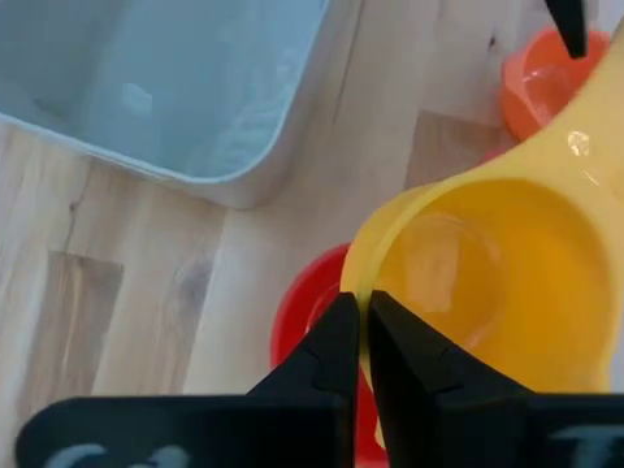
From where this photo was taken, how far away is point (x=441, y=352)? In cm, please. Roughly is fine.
Roughly 7 cm
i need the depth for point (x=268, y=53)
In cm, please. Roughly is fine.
Roughly 23 cm
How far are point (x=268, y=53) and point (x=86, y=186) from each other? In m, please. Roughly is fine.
Roughly 0.12 m
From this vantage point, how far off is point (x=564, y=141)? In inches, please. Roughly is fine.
Roughly 4 in
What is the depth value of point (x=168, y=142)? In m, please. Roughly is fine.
Roughly 0.22 m
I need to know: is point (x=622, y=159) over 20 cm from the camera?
No
